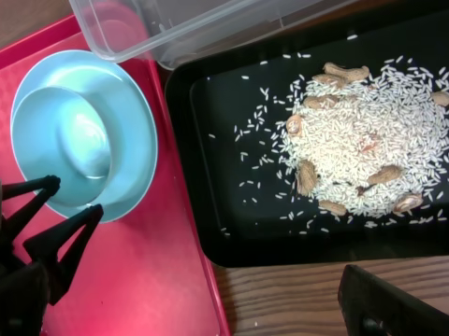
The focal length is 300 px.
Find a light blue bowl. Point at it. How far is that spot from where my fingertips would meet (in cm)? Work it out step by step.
Where the fingertips would meet: at (192, 278), depth ≈ 9.5 cm
Light blue bowl: at (85, 132), depth ≈ 33.6 cm
Forward = object depth - fingertip depth = 33.6 - 9.5 = 24.1 cm
Right of the fingertips ≈ -12.0 cm
Down from the fingertips ≈ -7.4 cm
Straight-line distance = sqrt(forward^2 + right^2 + down^2) = sqrt(24.1^2 + (-12.0)^2 + (-7.4)^2) = 27.9 cm
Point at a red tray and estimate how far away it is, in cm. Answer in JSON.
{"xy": [143, 292], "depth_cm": 36.2}
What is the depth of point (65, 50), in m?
0.304
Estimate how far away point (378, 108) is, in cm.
24.6
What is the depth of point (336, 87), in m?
0.252
